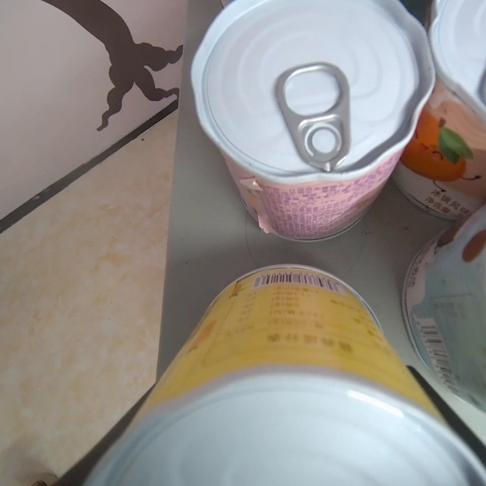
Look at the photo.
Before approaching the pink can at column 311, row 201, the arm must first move 1.0 cm right and 5.6 cm up.
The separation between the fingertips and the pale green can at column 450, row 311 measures 6.0 cm.
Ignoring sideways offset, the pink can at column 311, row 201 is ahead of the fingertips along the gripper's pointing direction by 2.1 cm.
